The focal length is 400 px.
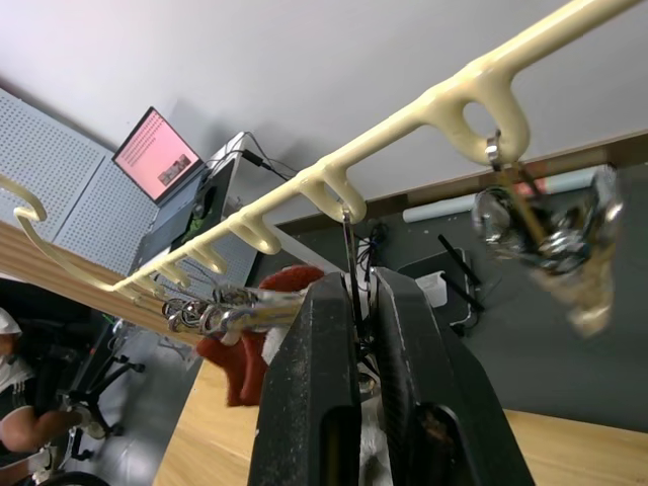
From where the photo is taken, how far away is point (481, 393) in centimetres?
6.4

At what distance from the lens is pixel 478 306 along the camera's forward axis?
100.9cm

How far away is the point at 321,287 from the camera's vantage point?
0.09 m

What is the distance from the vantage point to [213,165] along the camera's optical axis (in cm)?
122.3

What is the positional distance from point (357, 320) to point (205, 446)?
0.51 meters

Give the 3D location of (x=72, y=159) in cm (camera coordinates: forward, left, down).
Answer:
(159.5, 103.0, -33.1)

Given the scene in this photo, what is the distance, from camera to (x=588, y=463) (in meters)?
0.25

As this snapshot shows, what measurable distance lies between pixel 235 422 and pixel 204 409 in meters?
0.09

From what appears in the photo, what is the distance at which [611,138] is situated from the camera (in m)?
0.95

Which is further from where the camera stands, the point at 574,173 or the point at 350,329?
the point at 574,173

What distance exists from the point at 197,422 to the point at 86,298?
9.32 inches

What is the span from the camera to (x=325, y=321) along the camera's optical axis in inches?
2.93

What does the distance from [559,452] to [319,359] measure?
27.5 centimetres

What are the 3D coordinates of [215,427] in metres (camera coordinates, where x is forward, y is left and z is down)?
(0.513, 0.144, 0.243)

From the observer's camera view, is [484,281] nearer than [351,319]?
No

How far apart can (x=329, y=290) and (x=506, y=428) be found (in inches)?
1.62

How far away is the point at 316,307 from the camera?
7.9 cm

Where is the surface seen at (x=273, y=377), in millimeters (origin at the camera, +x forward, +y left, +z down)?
(68, 9, 23)

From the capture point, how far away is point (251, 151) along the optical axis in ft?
4.01

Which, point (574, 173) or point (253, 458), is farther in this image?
point (574, 173)

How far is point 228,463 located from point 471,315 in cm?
72.9
